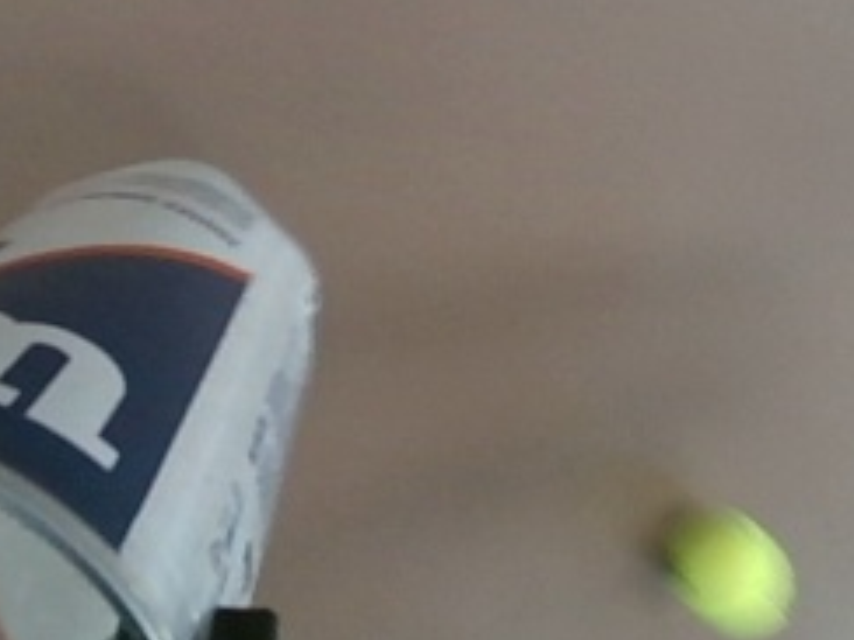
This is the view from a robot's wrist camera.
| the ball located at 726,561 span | 3.7 inches. |
